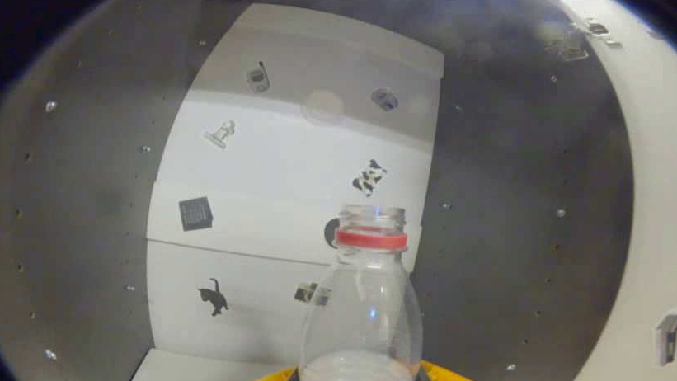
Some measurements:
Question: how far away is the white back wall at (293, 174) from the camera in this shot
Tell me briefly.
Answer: Roughly 328 millimeters.

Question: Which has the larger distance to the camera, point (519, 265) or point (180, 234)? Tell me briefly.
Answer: It's point (180, 234).

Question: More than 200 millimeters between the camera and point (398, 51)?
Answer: yes

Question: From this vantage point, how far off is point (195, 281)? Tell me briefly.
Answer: 274 millimeters.

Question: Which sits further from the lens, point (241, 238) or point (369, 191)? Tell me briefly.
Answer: Point (369, 191) is the farther one.

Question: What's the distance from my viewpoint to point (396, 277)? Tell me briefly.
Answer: 103 millimeters, roughly.

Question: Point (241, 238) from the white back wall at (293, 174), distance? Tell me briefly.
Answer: The distance is about 110 millimeters.

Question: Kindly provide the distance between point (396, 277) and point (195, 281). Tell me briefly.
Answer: Around 277 millimeters, point to point.

